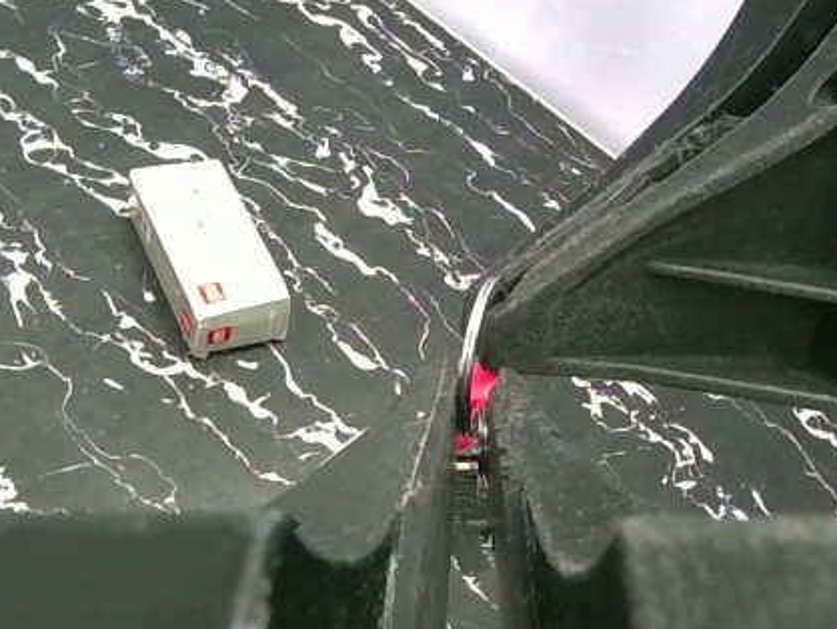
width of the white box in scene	6.0 cm
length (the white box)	11.7 cm
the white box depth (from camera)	42.3 cm
